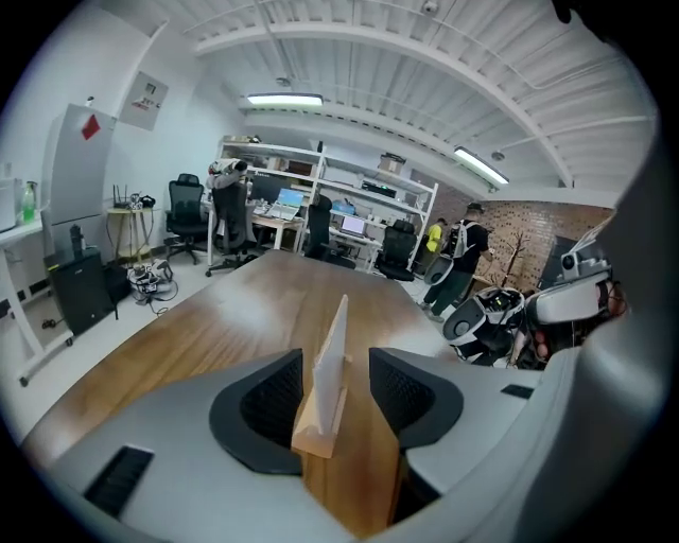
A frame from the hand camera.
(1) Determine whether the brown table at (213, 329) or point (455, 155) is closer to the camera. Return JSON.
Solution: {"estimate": "brown table at (213, 329)"}
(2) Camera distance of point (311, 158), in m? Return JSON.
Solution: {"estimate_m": 2.52}
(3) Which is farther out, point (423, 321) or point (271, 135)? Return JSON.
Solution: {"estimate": "point (271, 135)"}
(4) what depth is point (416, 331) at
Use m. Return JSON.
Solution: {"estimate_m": 0.36}
